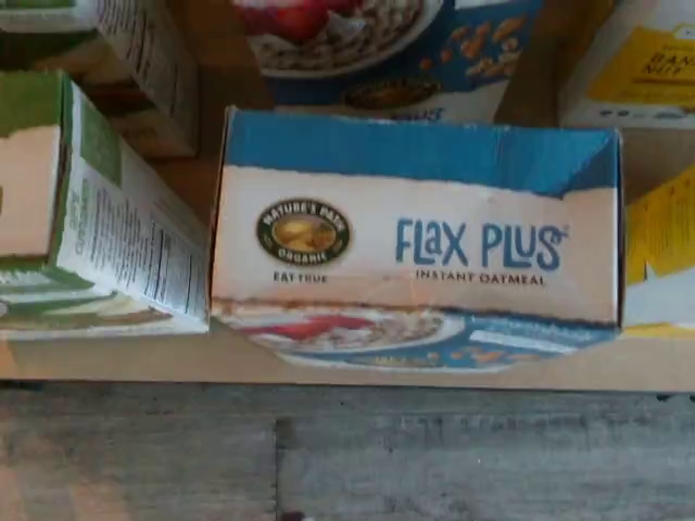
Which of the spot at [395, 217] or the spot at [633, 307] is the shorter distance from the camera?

spot at [395, 217]

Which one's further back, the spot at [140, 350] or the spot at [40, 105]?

spot at [140, 350]

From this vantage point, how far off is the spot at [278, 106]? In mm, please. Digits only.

339

